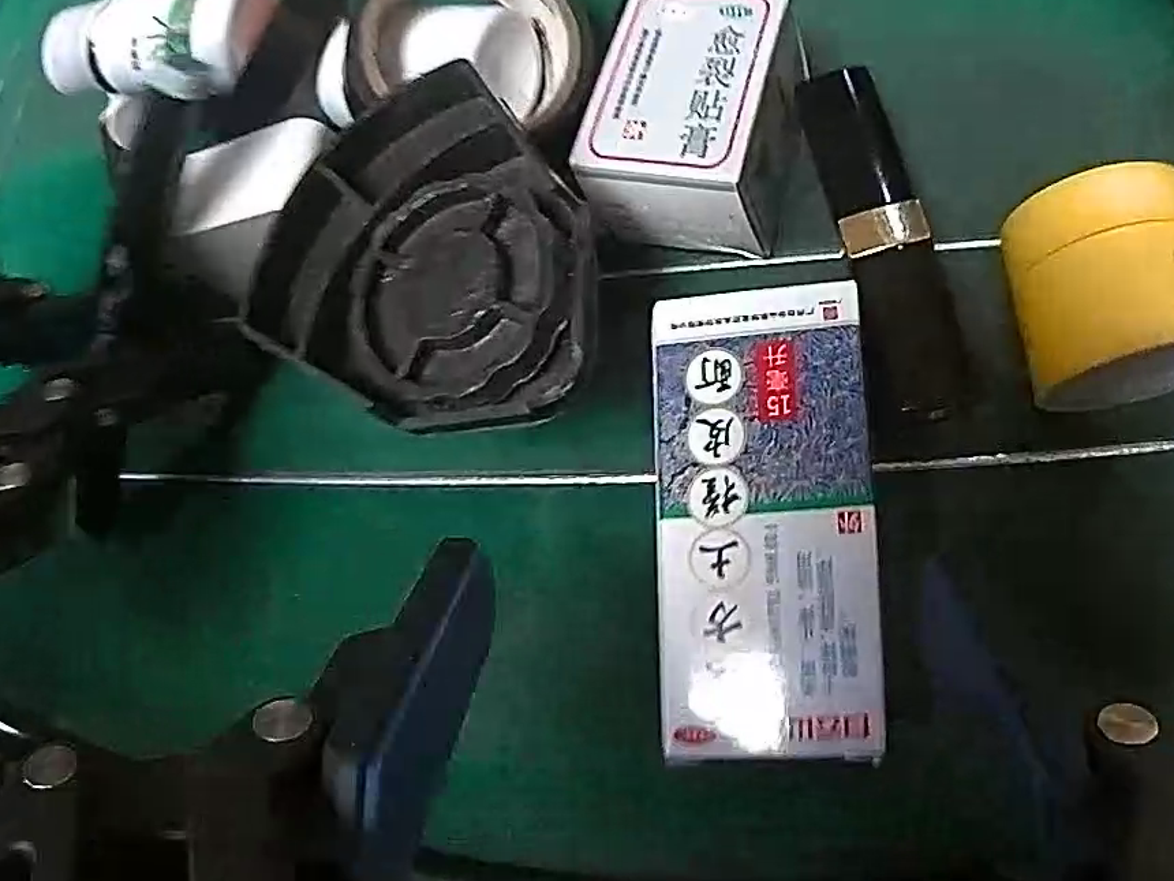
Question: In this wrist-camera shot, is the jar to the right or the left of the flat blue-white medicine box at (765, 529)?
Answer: Right.

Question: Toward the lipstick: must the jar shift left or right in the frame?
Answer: Left.

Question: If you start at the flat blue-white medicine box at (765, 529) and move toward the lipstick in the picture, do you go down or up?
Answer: Up.

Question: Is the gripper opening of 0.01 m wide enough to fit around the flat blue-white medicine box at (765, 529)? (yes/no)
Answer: No.

